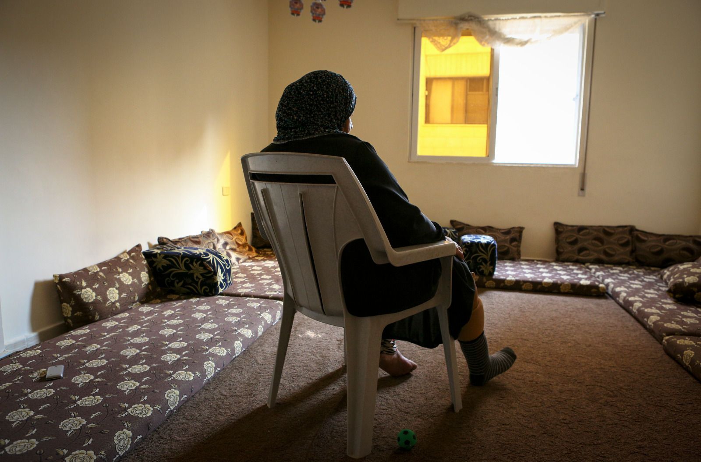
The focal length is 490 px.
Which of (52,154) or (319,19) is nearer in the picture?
(52,154)

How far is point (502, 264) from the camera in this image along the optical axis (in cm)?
412

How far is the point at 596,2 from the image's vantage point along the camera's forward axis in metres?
4.08

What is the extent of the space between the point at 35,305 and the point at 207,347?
3.09 ft

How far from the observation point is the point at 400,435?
155 centimetres

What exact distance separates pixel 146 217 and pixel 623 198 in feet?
12.8

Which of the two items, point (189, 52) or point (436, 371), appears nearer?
point (436, 371)

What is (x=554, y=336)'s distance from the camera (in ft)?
8.68

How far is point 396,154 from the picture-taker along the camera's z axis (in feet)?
15.5

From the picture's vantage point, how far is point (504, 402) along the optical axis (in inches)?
73.3

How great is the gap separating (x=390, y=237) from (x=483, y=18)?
139 inches

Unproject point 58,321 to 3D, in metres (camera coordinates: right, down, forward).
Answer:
(-1.47, 0.45, 2.47)

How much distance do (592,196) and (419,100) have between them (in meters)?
1.79

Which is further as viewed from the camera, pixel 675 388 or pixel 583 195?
pixel 583 195

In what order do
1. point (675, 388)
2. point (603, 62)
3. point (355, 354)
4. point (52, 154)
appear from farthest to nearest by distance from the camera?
point (603, 62) > point (52, 154) > point (675, 388) > point (355, 354)

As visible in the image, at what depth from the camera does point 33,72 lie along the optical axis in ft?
7.55

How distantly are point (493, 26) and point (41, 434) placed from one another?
4359mm

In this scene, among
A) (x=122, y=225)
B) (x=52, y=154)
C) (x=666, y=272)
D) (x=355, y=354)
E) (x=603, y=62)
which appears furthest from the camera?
(x=603, y=62)

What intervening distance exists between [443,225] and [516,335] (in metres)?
2.14

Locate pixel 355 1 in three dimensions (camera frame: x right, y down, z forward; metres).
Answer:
(0.05, -2.16, 4.62)

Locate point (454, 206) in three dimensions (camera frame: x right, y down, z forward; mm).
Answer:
(981, -230, 4641)

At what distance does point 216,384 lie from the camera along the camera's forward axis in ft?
6.56

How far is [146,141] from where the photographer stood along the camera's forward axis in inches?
122
